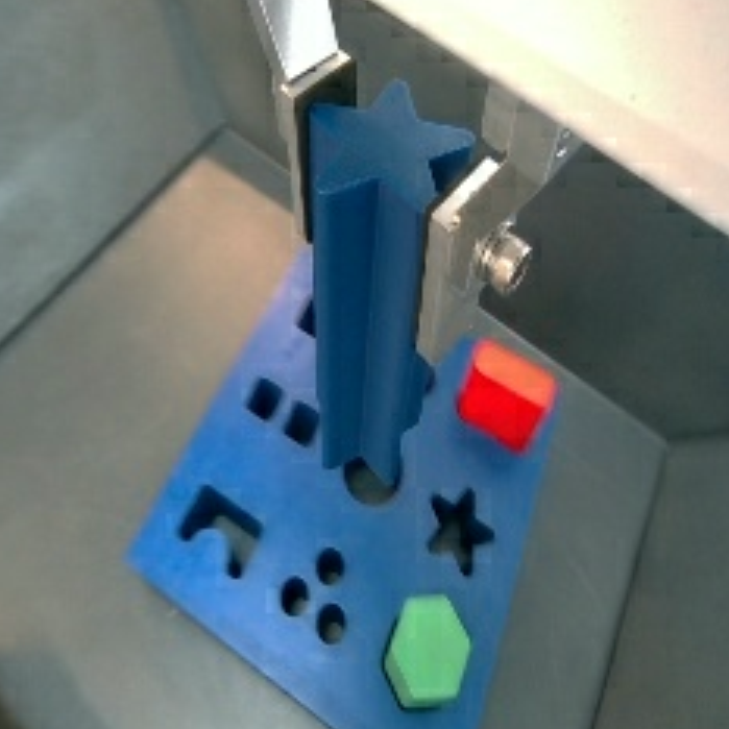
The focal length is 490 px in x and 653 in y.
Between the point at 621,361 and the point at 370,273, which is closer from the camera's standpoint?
the point at 370,273

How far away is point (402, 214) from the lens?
114 millimetres

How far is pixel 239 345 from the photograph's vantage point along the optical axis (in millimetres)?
437

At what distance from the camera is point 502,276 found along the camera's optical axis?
0.358 ft

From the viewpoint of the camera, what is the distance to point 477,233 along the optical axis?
0.351ft

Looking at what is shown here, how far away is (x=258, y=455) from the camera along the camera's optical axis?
343mm

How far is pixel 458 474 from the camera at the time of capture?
344 mm

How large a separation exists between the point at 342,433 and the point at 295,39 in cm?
9.3

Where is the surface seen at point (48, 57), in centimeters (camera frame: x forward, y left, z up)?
(44.5, 29.4, 21.5)

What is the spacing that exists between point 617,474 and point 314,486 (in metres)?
0.252

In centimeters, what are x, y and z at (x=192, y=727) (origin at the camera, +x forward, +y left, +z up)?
(31.9, 11.4, -18.0)

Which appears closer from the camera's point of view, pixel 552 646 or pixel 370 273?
pixel 370 273

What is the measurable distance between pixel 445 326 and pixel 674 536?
336 mm

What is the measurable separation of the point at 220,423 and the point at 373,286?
0.248 meters

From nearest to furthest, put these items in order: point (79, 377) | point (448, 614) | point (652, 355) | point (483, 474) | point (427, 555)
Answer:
point (448, 614) → point (427, 555) → point (483, 474) → point (652, 355) → point (79, 377)

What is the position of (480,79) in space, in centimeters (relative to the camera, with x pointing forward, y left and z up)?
(37.4, -8.9, 16.4)

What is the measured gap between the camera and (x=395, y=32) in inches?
15.58

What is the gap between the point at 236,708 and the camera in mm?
325

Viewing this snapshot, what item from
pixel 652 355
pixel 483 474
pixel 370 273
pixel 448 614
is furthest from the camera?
pixel 652 355

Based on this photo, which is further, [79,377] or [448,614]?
[79,377]

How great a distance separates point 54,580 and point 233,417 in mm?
159

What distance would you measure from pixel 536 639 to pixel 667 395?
7.27 inches

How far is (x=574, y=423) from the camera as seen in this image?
420 millimetres
